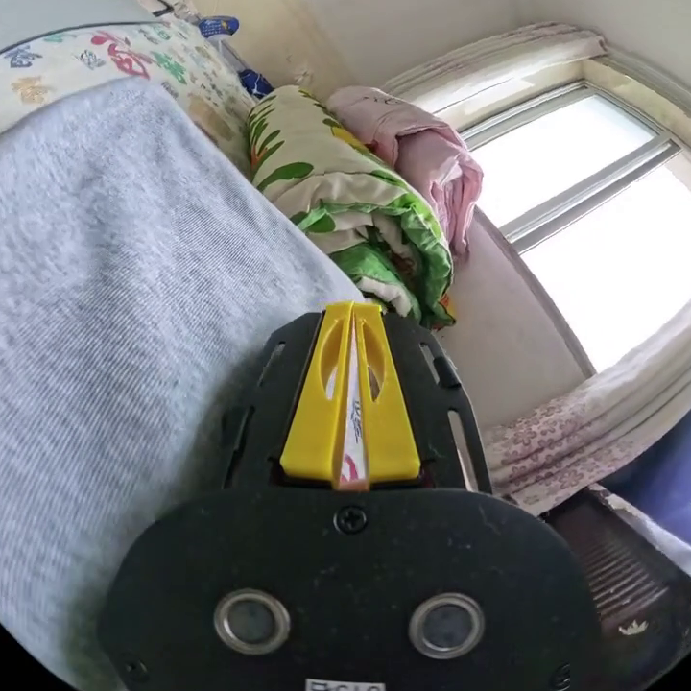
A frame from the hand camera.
Distance of the point at x=434, y=91 from the lens? (in meters) Roughly is fine.
1.24 m.
Is the point at x=394, y=178 nearer to the camera than the point at x=393, y=298, or the other way round?
The point at x=394, y=178.
Work out which of the point at x=369, y=147 and the point at x=292, y=69 is closer to the camera.
The point at x=369, y=147.
Is the point at x=347, y=176 set back farther from the camera than the point at x=405, y=302?
Nope.
How far from the point at x=347, y=176 is the point at x=434, y=91? (in meters) Roughly is fine.
1.69 m.
